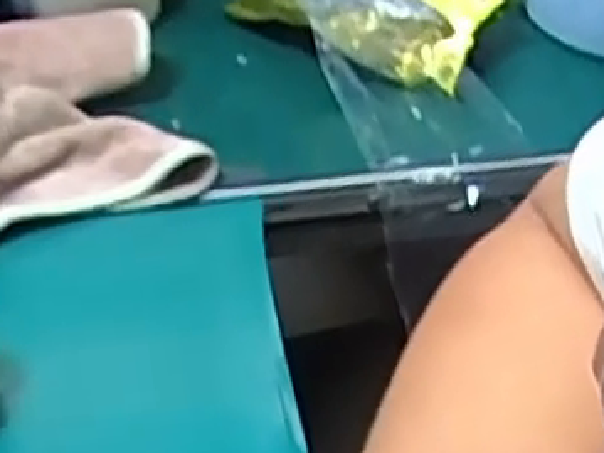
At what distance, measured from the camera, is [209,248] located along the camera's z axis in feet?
1.878

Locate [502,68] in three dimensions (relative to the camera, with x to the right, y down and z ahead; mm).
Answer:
(98, -77, 616)

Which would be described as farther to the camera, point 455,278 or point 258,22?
point 258,22

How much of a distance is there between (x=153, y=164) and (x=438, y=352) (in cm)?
20.0

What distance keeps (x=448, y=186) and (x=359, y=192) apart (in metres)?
0.041

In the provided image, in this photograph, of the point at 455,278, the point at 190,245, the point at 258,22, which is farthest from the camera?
the point at 258,22

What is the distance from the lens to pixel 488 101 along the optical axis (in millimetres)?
598

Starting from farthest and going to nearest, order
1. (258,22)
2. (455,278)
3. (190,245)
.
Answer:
(258,22)
(190,245)
(455,278)

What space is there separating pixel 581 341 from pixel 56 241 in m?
0.251

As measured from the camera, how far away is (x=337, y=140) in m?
0.588

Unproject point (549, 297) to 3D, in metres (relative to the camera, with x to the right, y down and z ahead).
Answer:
(0.078, 0.022, 0.398)

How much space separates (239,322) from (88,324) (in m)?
0.071

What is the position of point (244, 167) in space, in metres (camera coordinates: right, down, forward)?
(-0.025, -0.026, 0.565)

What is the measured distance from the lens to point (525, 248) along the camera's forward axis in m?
0.418

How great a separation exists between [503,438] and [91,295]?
25.7 centimetres

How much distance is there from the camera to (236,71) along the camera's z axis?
2.053ft

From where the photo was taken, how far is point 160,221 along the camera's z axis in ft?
1.821

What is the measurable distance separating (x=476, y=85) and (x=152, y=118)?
15.4 cm

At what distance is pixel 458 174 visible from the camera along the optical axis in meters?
0.580

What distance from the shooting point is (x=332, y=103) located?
0.613m

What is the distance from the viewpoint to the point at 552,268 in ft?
1.332
